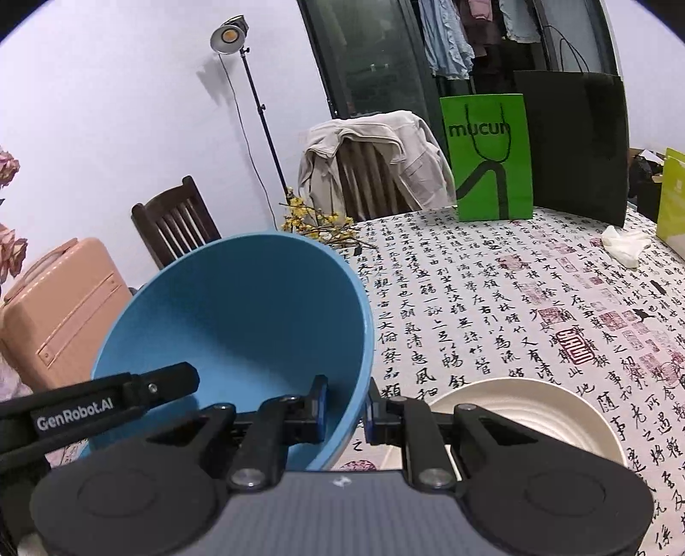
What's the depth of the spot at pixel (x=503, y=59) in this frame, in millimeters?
2076 mm
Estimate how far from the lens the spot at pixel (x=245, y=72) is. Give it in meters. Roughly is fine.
1.38 m
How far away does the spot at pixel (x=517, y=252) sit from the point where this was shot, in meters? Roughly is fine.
0.50 m
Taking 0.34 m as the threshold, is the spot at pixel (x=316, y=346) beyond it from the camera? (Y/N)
N
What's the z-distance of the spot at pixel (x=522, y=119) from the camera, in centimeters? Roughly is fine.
47 cm
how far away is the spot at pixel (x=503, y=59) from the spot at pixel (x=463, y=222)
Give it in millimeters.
2946 mm
